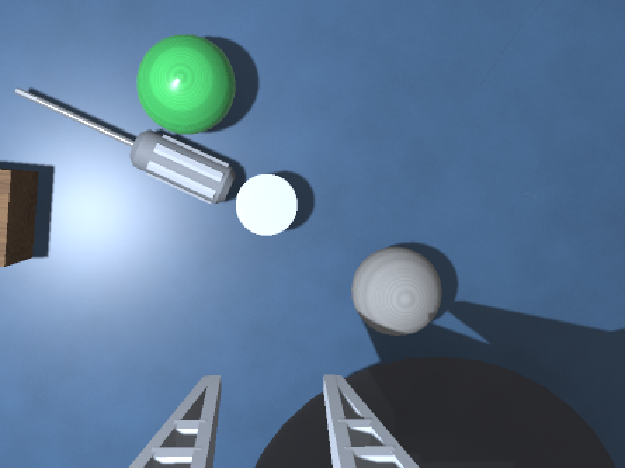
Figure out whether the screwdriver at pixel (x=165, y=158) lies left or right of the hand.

left

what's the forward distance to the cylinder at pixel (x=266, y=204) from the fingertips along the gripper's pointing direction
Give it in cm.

approx. 11.7 centimetres

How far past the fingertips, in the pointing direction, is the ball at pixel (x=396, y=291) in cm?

approx. 9.1 centimetres

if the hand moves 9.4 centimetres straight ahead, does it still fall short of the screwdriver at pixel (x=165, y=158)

yes

